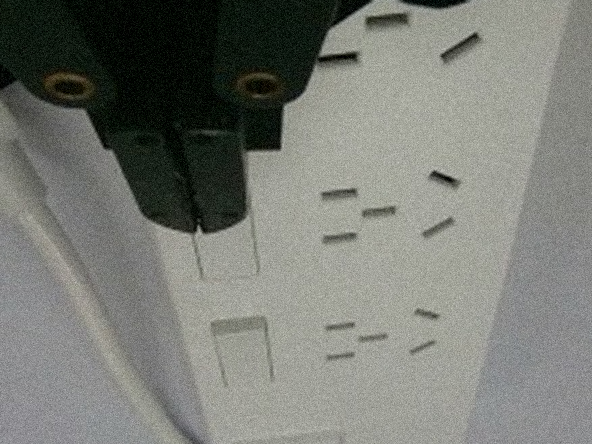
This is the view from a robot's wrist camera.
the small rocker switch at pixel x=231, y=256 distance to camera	0.135 meters
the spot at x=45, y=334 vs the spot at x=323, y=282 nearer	the spot at x=323, y=282
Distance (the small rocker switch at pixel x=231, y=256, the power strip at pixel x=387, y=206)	0.037 meters
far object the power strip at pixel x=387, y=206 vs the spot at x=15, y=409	the spot at x=15, y=409
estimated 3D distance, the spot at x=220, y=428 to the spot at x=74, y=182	0.088 meters
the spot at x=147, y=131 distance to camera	0.073 meters
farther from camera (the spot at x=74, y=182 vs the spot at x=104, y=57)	the spot at x=74, y=182
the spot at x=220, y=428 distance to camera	0.180 meters
